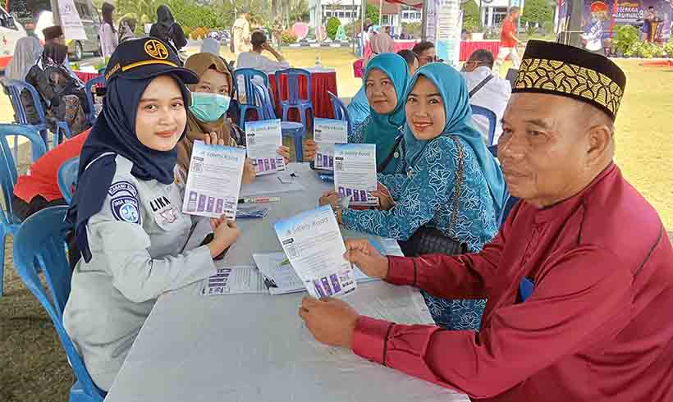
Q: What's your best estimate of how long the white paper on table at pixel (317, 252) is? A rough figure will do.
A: 0.2 meters
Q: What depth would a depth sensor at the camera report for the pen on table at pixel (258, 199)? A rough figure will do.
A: 2.4 meters
